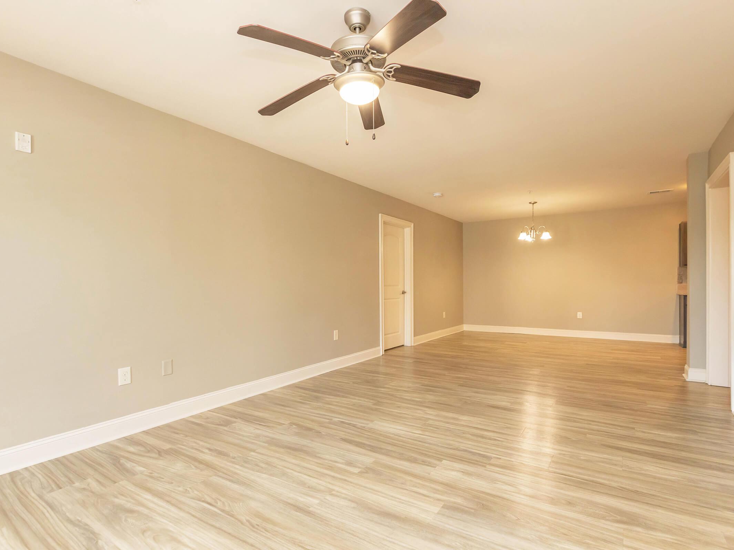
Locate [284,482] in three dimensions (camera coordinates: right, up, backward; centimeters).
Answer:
(-45, -112, -221)

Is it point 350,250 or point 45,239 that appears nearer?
point 45,239

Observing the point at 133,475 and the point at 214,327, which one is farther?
the point at 214,327

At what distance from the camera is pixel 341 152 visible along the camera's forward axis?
13.6 feet

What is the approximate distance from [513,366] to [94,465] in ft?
14.5

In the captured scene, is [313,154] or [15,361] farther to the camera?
[313,154]

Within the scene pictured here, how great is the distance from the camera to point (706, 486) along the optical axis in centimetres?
211

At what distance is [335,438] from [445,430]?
79 centimetres

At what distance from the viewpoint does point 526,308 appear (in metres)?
8.32

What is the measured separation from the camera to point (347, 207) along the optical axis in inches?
207

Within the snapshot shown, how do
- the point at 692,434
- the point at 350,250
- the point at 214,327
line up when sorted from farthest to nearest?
1. the point at 350,250
2. the point at 214,327
3. the point at 692,434

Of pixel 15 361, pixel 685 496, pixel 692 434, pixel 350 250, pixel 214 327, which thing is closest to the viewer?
pixel 685 496

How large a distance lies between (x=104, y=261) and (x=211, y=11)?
1.79 metres

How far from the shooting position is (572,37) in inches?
88.0

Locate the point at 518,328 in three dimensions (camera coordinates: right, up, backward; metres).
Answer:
(3.11, -1.09, -8.39)

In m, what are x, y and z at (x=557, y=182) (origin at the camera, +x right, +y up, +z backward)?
(2.49, 1.21, -5.36)

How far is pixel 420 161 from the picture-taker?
446 centimetres

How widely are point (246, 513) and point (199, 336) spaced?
72.6 inches

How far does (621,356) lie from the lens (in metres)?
5.72

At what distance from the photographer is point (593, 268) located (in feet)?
25.1

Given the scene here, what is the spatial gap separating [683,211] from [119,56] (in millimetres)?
8108

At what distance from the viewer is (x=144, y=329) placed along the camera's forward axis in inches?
120

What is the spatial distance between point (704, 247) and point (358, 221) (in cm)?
382
